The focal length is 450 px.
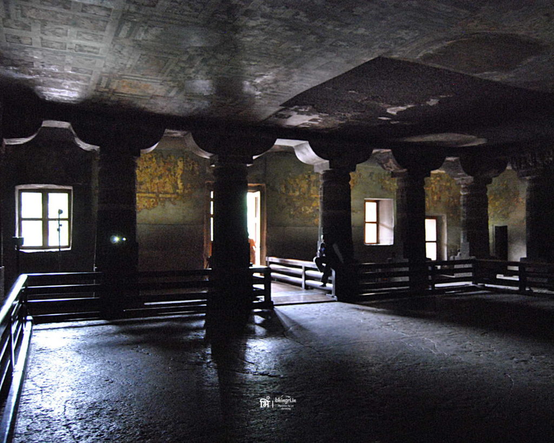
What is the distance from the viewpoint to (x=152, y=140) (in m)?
7.54

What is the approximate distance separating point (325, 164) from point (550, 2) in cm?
565

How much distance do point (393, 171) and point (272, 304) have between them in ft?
15.2

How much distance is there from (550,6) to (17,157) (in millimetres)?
9492

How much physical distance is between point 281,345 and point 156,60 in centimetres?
356

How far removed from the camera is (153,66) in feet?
17.0

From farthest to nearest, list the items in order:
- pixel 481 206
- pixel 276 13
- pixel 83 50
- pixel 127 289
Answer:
pixel 481 206, pixel 127 289, pixel 83 50, pixel 276 13

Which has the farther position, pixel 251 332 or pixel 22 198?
pixel 22 198

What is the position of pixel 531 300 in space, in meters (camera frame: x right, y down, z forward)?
(4.85, 1.50, 8.62)

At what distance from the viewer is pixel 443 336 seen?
5855mm

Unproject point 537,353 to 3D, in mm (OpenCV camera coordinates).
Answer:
(2924, 1482, 5086)

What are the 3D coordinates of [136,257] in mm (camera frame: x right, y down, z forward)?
(-2327, 598, 7480)

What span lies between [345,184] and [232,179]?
2494mm

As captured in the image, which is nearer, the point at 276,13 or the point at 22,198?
the point at 276,13

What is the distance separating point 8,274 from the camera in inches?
353

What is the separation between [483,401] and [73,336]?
4725mm

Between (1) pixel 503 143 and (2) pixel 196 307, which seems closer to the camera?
(2) pixel 196 307

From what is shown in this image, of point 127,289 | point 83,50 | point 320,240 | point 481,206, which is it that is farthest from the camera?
point 481,206

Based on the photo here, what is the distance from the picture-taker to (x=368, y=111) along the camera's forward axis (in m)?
7.28

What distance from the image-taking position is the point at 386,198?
1384cm

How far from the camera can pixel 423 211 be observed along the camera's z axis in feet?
33.9

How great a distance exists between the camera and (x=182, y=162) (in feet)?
36.7

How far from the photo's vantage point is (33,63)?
5117 millimetres
